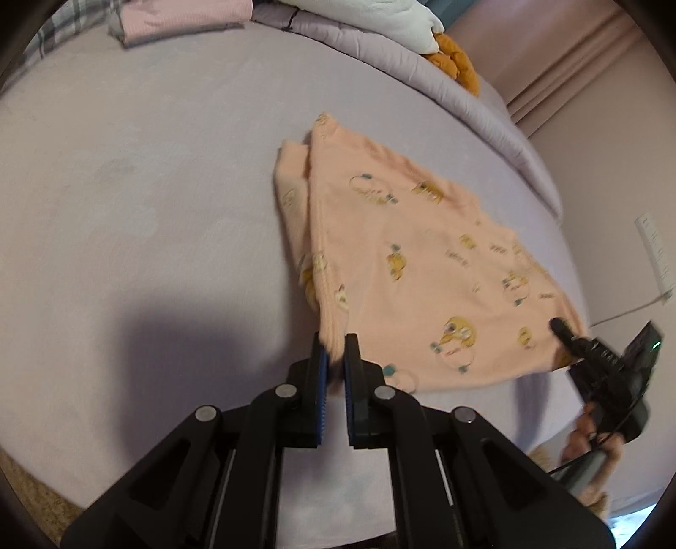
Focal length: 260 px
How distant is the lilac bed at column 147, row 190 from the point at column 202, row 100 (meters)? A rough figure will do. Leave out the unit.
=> 0.12
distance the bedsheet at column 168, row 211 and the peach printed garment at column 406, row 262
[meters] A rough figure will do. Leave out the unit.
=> 0.17
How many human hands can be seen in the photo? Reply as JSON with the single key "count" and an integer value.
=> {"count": 1}
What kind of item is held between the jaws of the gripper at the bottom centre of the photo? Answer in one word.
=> Fabric
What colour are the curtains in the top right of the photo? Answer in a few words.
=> Dusty pink
